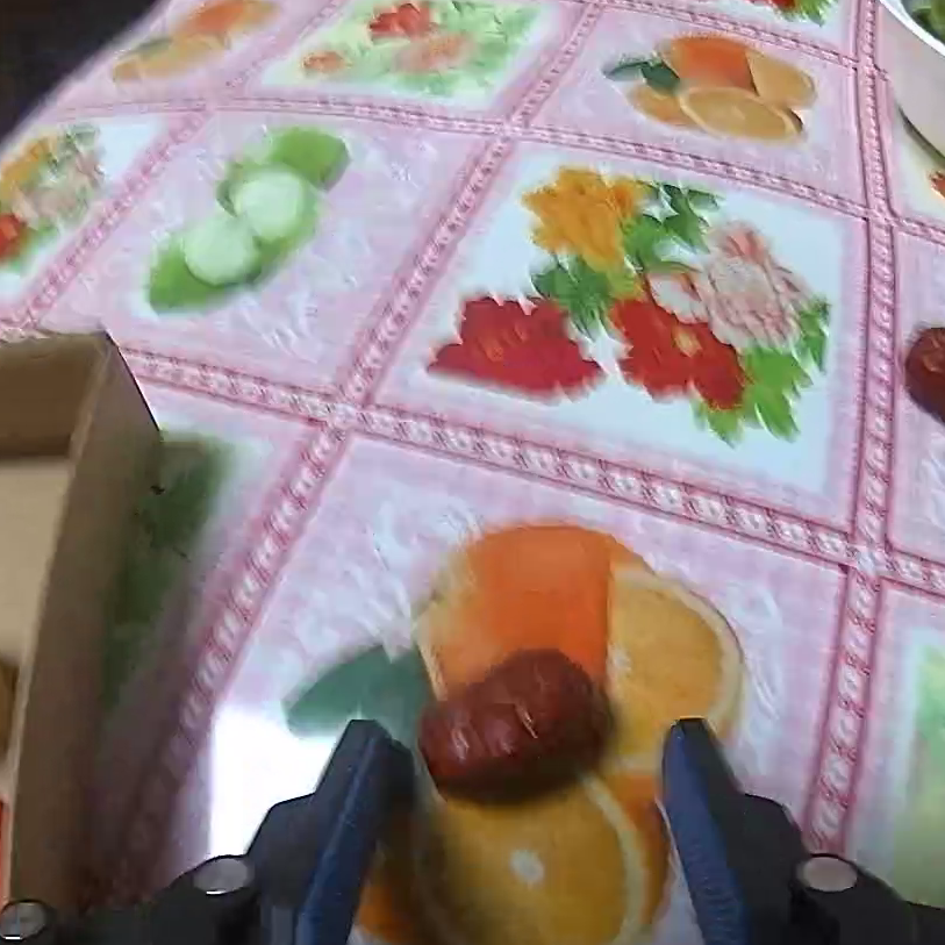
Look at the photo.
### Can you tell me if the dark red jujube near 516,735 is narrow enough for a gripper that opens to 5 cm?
yes

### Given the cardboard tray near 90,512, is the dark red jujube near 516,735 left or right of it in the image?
right

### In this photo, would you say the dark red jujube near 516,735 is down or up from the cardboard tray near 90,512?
down

